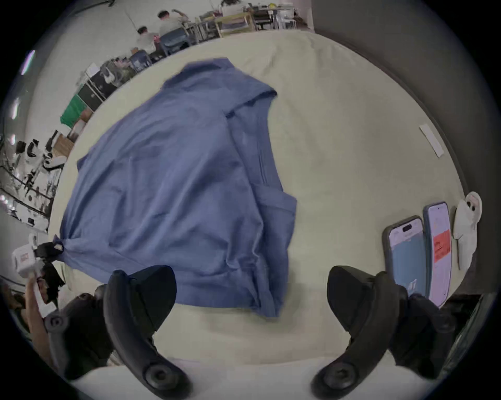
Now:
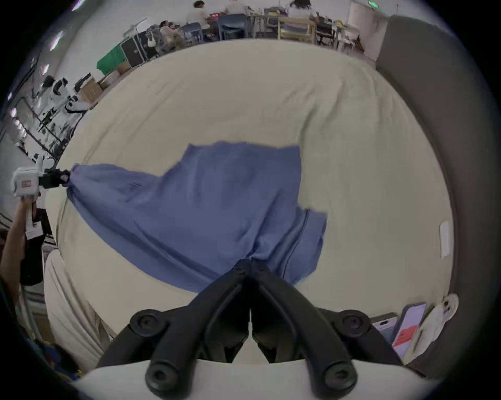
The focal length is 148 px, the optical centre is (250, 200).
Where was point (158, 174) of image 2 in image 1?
moved
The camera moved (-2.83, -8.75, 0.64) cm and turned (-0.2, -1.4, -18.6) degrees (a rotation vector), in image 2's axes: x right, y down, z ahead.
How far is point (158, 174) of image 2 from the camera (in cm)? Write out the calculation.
In image 1: it moved, so can't triangulate
Depth ≈ 21.5 cm
